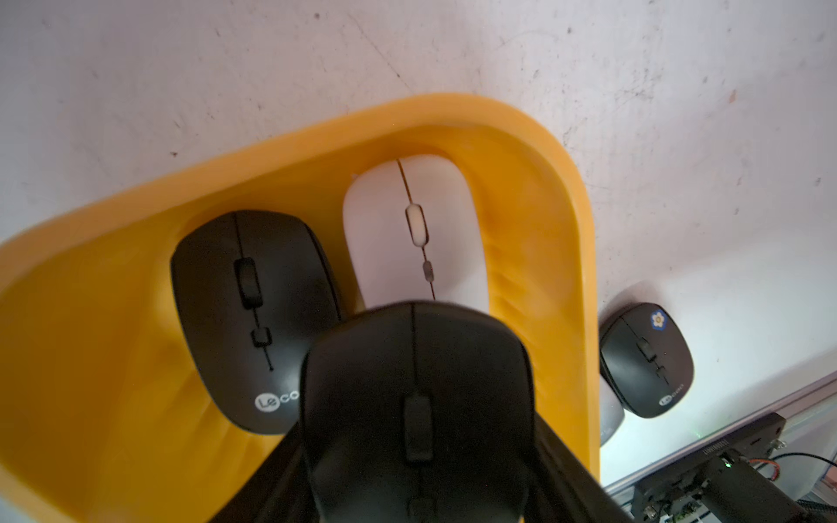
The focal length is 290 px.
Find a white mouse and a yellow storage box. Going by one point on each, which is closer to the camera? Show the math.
White mouse: at (411, 225), depth: about 11.5 cm
Yellow storage box: at (120, 445), depth: about 8.9 cm
Compare the depths: 8.9 < 11.5
Answer: yellow storage box
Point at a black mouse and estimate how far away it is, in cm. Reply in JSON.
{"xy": [257, 300], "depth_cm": 10.8}
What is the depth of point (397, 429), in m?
0.063
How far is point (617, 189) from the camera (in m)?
0.166
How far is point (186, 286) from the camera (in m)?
0.104
